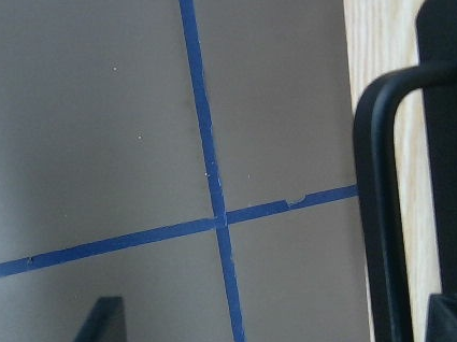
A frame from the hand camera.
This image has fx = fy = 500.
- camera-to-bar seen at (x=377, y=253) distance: 14.2 cm
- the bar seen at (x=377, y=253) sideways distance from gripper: Right: 2.8 cm
